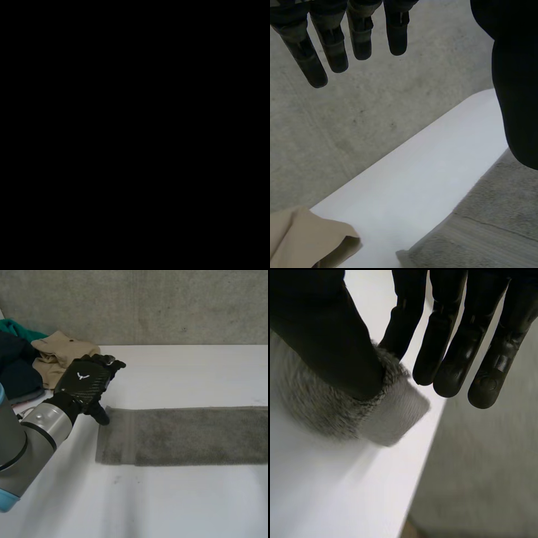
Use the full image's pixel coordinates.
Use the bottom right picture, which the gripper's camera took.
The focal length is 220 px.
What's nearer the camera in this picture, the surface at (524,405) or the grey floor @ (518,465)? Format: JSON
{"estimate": "surface at (524,405)"}
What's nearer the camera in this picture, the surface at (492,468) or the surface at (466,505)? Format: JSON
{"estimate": "surface at (492,468)"}
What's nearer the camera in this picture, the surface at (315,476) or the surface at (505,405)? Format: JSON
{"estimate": "surface at (315,476)"}
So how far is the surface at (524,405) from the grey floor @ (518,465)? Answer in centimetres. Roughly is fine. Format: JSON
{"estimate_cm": 25}
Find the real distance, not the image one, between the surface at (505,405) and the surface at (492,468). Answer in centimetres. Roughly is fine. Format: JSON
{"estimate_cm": 28}
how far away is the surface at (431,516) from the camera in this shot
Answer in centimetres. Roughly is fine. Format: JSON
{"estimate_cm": 110}
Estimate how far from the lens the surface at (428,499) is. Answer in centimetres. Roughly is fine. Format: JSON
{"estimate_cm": 104}
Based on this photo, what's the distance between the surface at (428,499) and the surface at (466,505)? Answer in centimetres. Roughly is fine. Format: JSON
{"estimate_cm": 18}
